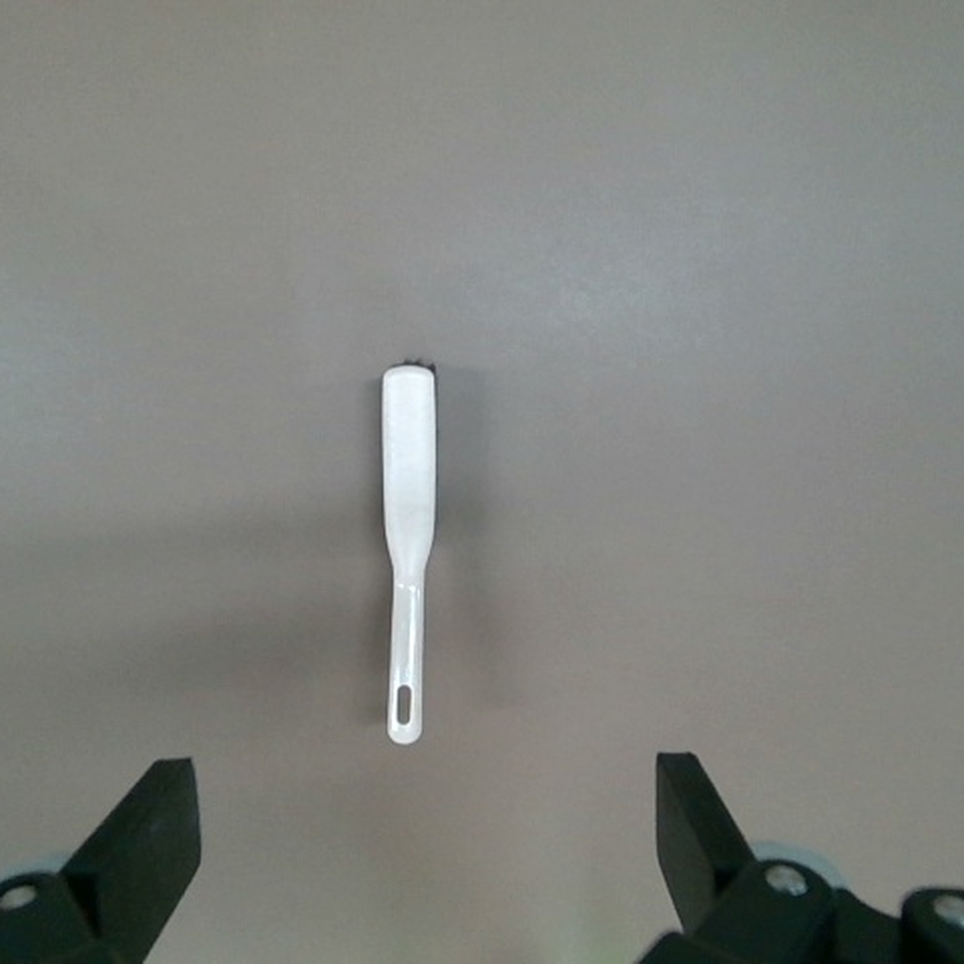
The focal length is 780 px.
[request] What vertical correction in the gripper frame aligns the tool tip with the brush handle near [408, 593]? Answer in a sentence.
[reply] The gripper's vertical error to the brush handle near [408, 593], expressed in its own frame, is 2.7 in down.
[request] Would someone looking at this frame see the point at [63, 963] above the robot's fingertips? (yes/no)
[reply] No.
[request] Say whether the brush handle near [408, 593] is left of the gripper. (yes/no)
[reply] yes
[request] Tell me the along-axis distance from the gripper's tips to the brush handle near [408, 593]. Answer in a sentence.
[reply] The fingertips would draw even with the brush handle near [408, 593] after a forward move of 16.2 in.
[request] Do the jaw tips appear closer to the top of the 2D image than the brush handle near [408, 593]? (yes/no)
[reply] No.
